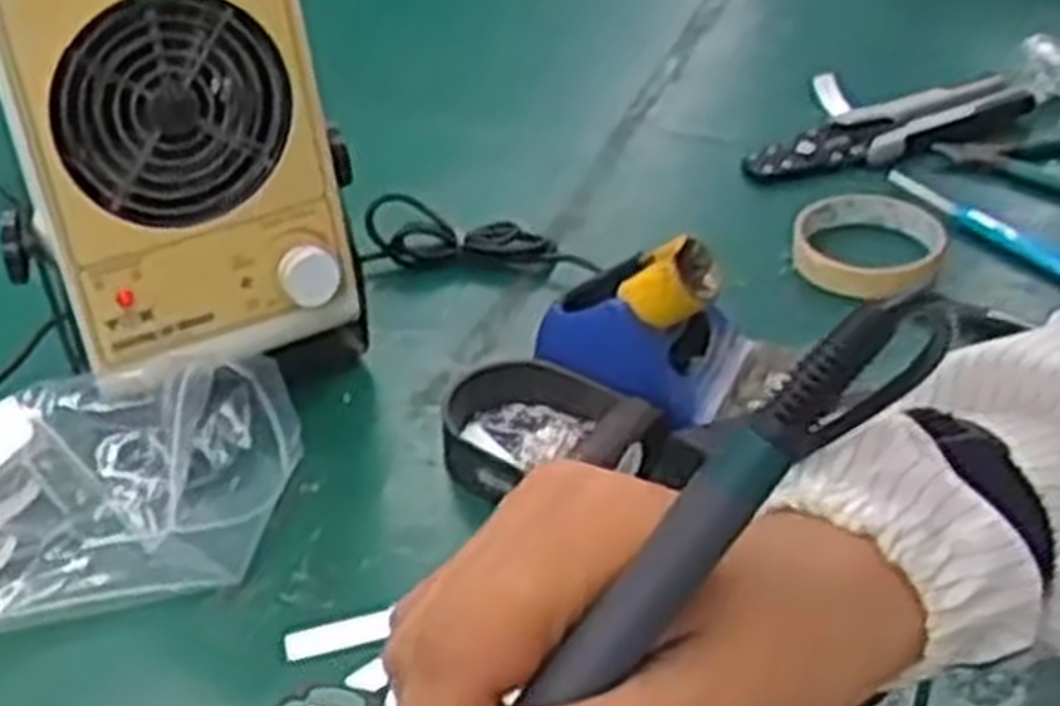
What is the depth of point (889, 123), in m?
0.894
